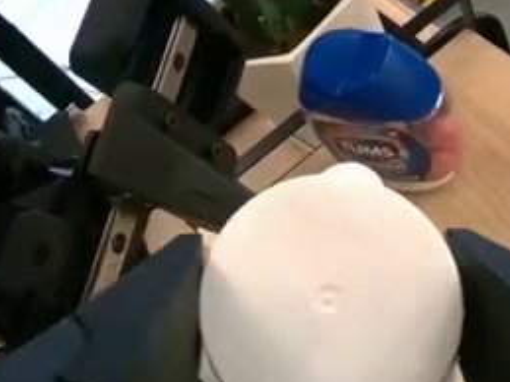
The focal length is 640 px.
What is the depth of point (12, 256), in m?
0.173
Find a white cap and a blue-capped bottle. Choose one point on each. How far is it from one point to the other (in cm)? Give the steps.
White cap: pixel (327, 308), depth ≈ 9.1 cm
Blue-capped bottle: pixel (371, 105), depth ≈ 28.2 cm
Offset in the image plane ≈ 5.5 cm
Depth offset = 28.2 − 9.1 = 19.1 cm
Straight-line distance = √(offset in the image plane² + depth offset²) = √(5.5² + 19.1²) = 19.9 cm
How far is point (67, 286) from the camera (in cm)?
17.5
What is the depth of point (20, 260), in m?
0.173
